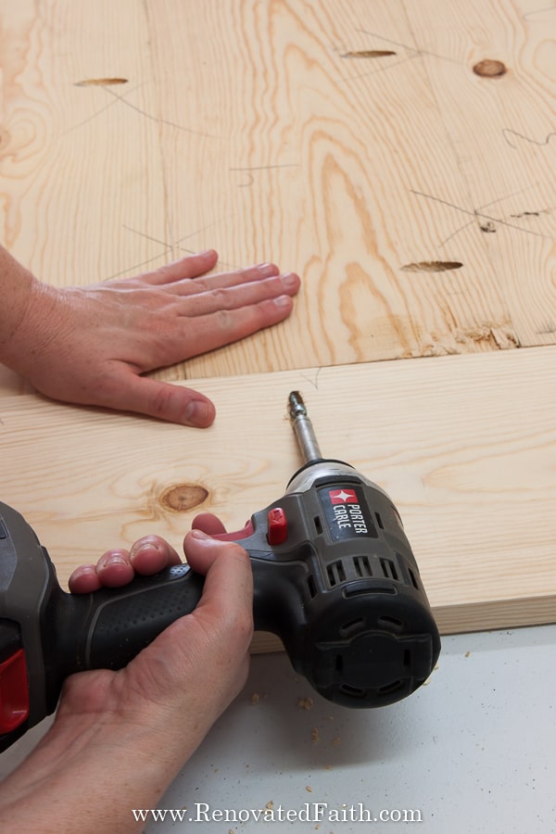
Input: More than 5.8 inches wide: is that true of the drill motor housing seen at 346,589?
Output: Nope.
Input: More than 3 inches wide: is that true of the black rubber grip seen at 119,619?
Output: Nope.
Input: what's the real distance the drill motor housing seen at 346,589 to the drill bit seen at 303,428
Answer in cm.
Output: Just about 13.5 centimetres.
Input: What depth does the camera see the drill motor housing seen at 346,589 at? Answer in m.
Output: 0.546 metres.
